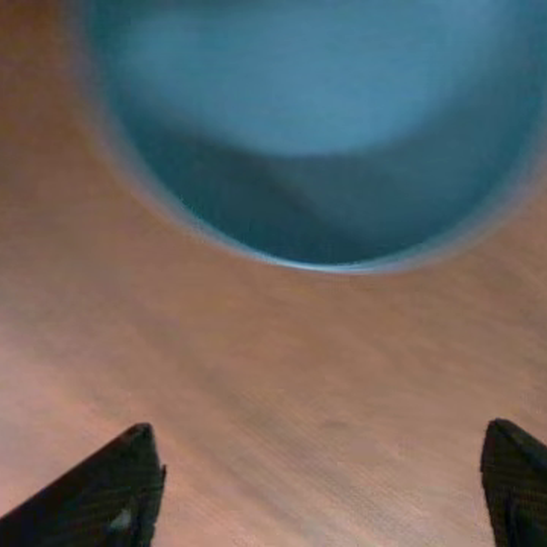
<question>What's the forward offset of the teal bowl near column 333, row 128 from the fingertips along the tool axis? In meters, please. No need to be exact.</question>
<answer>0.18</answer>
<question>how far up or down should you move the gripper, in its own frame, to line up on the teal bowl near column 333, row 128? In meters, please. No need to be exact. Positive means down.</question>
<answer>-0.03</answer>
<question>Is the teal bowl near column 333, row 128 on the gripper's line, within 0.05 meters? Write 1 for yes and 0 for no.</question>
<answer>1</answer>
